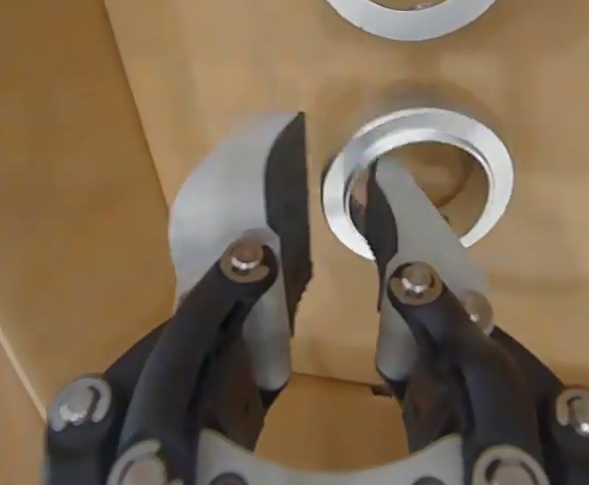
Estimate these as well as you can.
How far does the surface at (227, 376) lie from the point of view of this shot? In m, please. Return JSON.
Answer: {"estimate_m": 0.085}
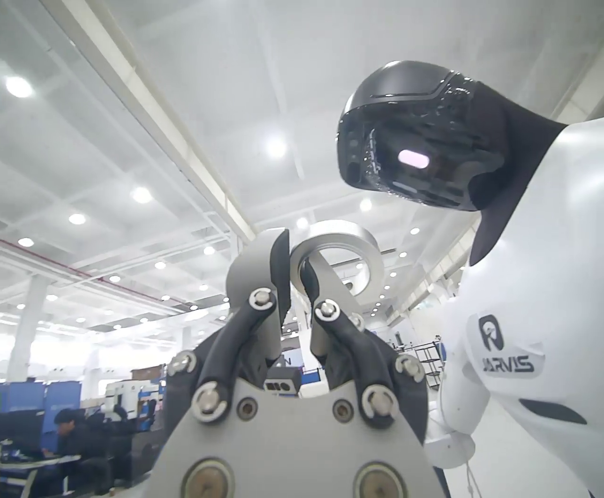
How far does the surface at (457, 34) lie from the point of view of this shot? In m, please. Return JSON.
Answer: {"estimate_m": 3.467}
